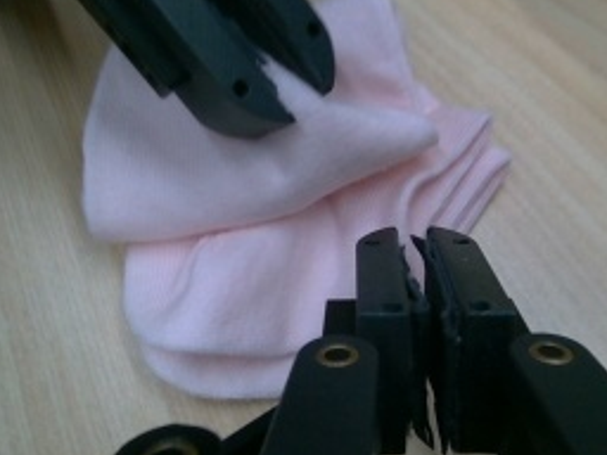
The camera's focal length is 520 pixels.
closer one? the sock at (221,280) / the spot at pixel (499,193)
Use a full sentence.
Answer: Out of the sock at (221,280) and the spot at pixel (499,193), closest to the camera is the sock at (221,280).
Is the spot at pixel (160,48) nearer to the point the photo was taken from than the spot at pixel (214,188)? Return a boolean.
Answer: true
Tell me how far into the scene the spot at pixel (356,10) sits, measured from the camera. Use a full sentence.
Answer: The camera is separated from the spot at pixel (356,10) by 11.5 cm.
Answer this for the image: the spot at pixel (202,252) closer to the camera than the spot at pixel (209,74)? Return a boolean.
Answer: false
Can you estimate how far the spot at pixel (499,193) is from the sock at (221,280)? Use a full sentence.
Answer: The 3D distance between the sock at (221,280) and the spot at pixel (499,193) comes to 7.7 cm.
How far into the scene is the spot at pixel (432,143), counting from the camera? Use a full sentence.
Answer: The spot at pixel (432,143) is at a depth of 10.8 cm.
